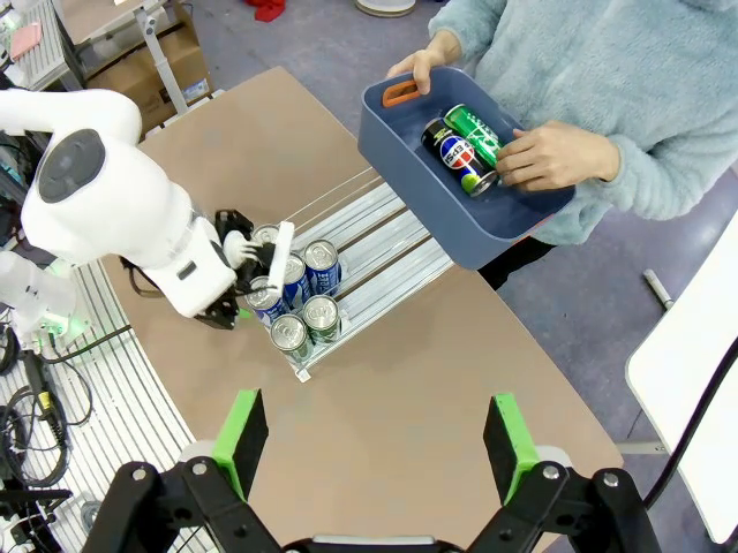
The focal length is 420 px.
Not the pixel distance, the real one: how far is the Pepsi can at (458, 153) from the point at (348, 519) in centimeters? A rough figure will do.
61 cm
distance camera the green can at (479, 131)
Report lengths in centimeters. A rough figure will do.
58 cm
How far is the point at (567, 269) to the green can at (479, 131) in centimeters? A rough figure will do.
145 cm
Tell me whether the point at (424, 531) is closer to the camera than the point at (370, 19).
yes
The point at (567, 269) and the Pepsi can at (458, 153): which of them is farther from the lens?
the point at (567, 269)
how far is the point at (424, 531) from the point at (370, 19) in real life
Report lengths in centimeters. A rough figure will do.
261 cm
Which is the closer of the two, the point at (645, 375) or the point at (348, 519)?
the point at (348, 519)
